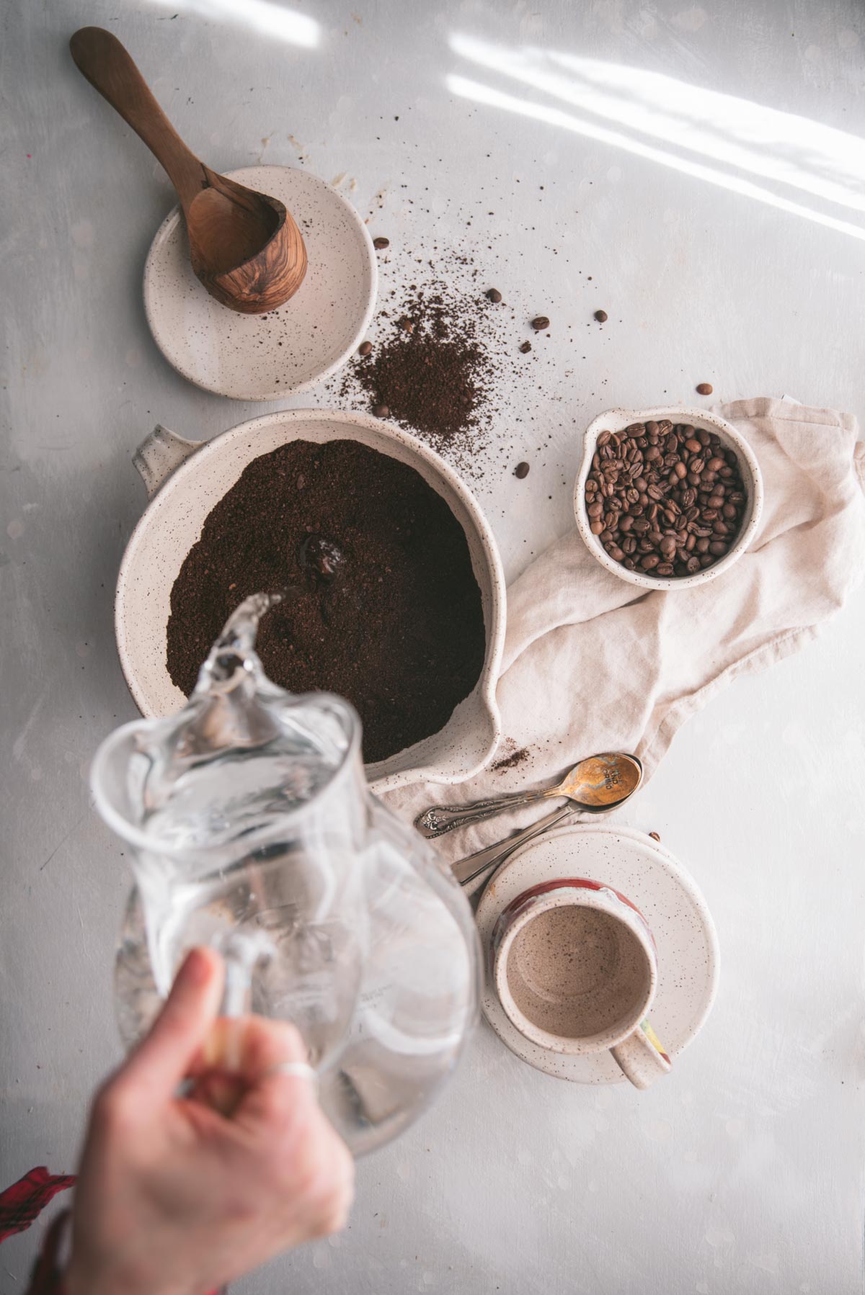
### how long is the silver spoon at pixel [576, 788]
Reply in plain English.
14.4 cm or so.

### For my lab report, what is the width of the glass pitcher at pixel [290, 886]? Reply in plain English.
It's about 17.9 cm across.

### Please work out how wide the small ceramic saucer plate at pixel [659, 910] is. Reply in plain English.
I'd put it at 14.9 cm.

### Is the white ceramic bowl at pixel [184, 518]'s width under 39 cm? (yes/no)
Yes

